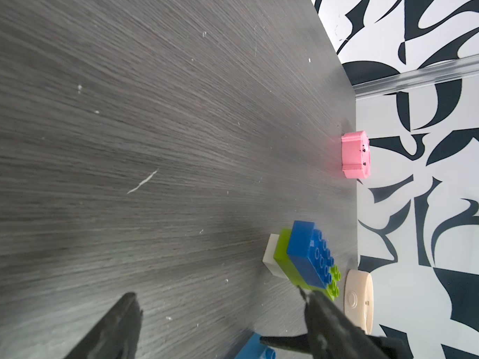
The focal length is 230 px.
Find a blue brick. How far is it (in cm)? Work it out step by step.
Pixel: (308, 253)
Edge pixels: (293, 223), (326, 286)
Apparent size = √((326 - 293)² + (286 - 223)²) = 71 px
True size ≈ 6.5 cm
Distance = focal length · true size / apparent size = 230 · 6.5 / 71 = 21.1 cm
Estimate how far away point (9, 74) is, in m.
0.095
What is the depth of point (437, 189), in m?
0.603
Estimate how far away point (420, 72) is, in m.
0.633
